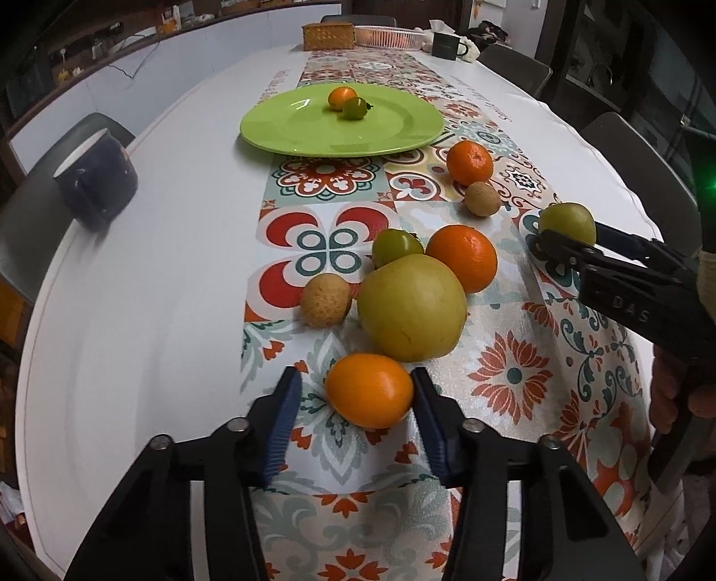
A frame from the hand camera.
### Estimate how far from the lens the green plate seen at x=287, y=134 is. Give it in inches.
approx. 9.3in

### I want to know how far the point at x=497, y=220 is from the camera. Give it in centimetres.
approx. 19.1cm

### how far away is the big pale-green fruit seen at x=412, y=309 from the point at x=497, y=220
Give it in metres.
approx. 0.142m

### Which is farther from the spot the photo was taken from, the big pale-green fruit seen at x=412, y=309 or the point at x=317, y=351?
the point at x=317, y=351

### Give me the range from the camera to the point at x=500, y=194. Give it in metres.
approx. 0.208m

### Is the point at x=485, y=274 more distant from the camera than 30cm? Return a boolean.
false

